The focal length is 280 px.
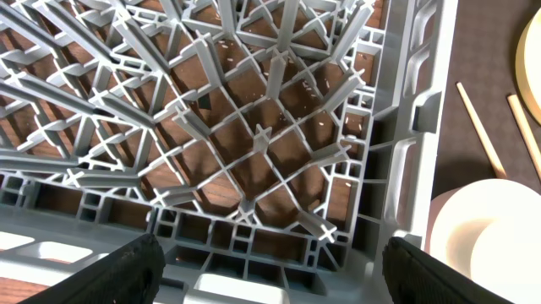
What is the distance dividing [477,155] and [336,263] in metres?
0.179

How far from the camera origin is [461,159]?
10.75 inches

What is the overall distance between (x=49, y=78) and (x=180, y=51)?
4.54 inches

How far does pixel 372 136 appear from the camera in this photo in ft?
0.858

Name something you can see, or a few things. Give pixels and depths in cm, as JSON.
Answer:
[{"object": "white bowl", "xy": [482, 245], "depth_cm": 18.8}]

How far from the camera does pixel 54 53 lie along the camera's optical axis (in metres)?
0.247

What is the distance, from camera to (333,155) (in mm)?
182

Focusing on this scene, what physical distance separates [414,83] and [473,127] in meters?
0.117

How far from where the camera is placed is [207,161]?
0.258 m

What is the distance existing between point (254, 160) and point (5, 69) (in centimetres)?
23.2

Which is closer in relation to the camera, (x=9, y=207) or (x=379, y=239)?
(x=379, y=239)

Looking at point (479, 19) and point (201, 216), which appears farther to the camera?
point (479, 19)

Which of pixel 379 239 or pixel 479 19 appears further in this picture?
pixel 479 19

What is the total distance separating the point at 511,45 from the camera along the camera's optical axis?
29.1 cm

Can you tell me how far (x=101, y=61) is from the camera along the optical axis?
0.809 ft

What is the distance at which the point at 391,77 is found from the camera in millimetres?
236

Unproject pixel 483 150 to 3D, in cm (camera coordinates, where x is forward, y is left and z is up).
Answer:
(27.5, -21.4, 0.2)

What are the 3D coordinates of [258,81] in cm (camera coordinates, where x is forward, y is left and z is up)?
(26.8, 1.4, 6.9)
